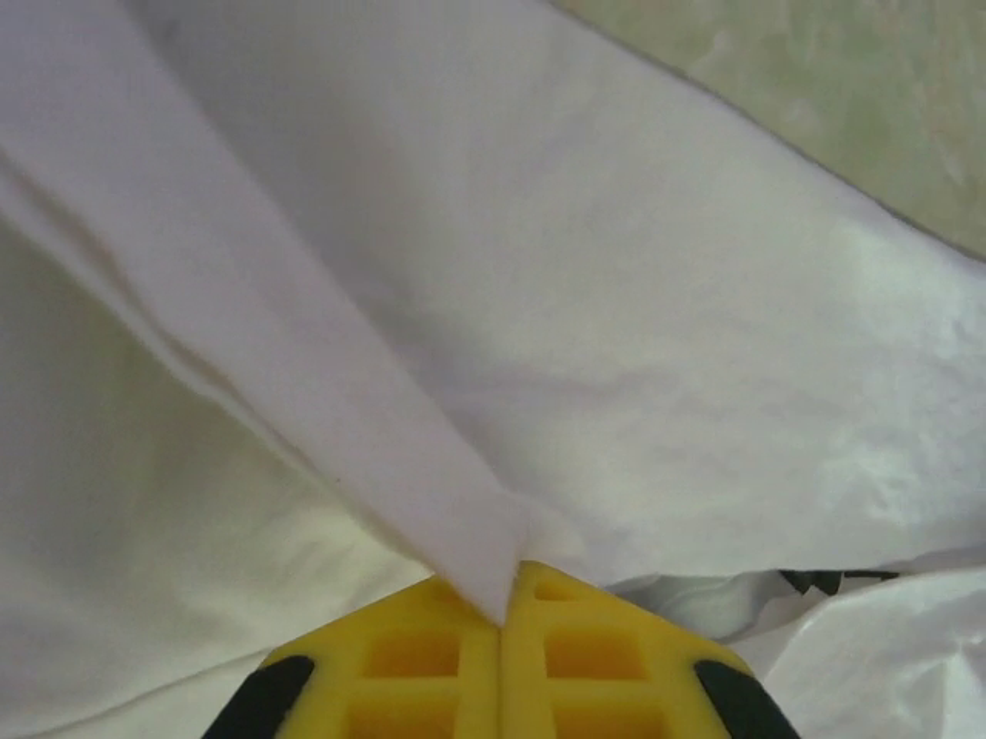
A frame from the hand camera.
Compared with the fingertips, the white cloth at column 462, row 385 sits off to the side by 0.4 inches left.
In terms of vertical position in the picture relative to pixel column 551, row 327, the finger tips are further down.
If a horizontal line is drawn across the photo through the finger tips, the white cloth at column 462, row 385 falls above it.
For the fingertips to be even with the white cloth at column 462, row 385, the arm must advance 2.5 inches.
